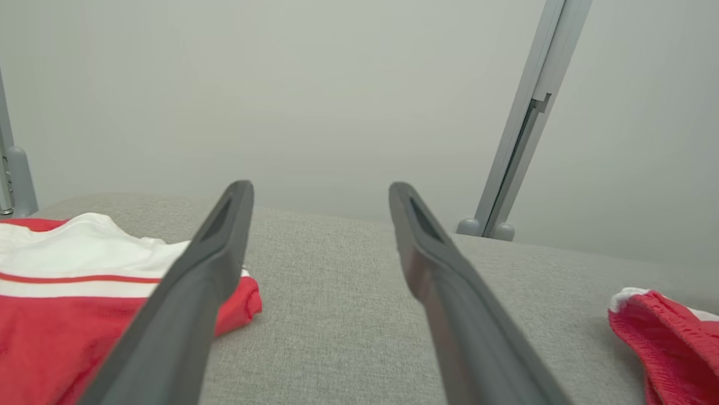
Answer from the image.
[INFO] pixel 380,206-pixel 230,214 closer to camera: Pixel 230,214
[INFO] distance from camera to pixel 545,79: 62.3 centimeters
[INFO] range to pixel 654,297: 28.0 centimeters
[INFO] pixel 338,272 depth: 33.1 centimeters
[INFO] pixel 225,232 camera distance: 8.3 centimeters
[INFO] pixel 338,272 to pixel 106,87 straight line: 61.6 centimeters
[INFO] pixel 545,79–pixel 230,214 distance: 67.4 centimeters
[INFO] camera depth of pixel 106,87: 62.9 centimeters
